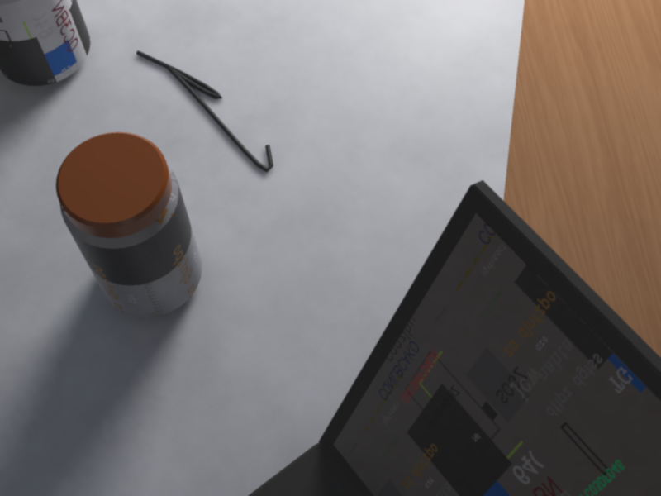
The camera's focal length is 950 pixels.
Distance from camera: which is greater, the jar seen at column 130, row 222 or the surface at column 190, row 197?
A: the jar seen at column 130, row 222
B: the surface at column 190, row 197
B
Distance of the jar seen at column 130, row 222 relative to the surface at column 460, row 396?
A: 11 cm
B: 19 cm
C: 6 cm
B
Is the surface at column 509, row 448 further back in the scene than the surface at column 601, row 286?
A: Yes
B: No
B
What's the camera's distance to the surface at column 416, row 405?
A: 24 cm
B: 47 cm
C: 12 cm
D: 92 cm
B
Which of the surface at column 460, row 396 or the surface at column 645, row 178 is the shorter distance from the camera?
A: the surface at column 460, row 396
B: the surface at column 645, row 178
A
